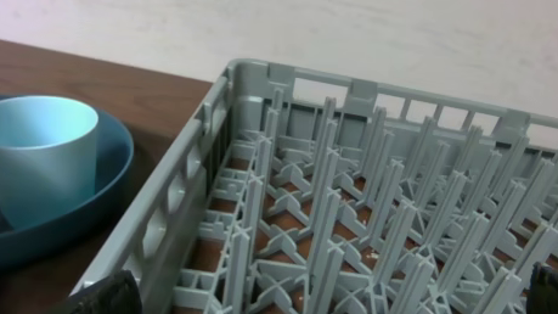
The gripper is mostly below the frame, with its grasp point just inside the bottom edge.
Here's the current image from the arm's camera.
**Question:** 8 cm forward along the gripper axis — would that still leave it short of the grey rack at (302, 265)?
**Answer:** yes

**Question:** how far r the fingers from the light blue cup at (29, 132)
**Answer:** about 30.8 cm

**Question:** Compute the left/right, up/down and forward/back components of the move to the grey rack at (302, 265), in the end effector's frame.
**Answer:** 1.8 cm left, 13.1 cm down and 17.2 cm forward

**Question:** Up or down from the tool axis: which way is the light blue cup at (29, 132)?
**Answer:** down

